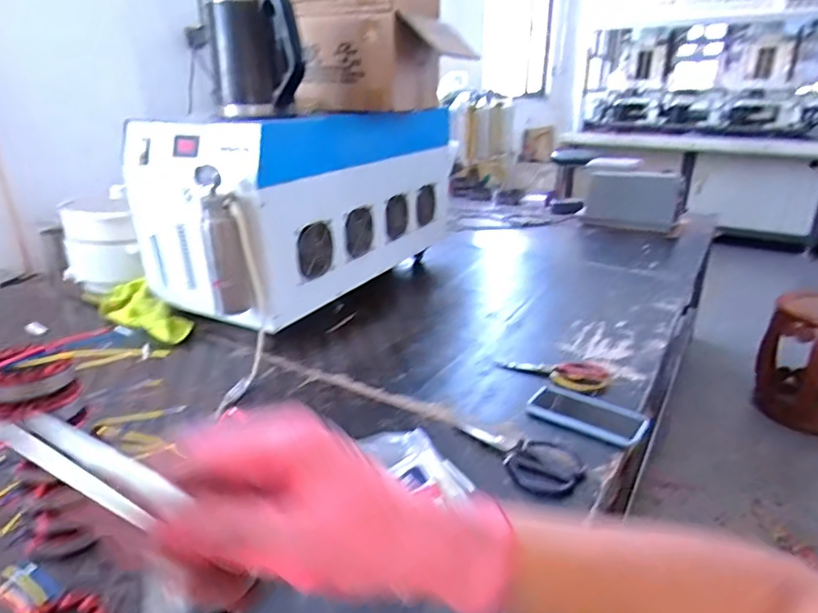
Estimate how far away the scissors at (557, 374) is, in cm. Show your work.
Opposite edges: (494, 364), (612, 377)
Actual size across the view ≈ 21.6 cm
Size in pixels = √((612 − 494)² + (377 − 364)²) = 119 px
Focal length ≈ 530 px
Distance = focal length × actual size ÷ size in pixels = 530 × 21.6 ÷ 119 = 96.2 cm
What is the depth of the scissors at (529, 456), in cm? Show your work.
Opposite edges: (458, 430), (578, 456)
Actual size across the view ≈ 16.8 cm
Size in pixels = √((578 − 458)² + (456 − 430)²) = 123 px
Distance = focal length × actual size ÷ size in pixels = 530 × 16.8 ÷ 123 = 72.4 cm
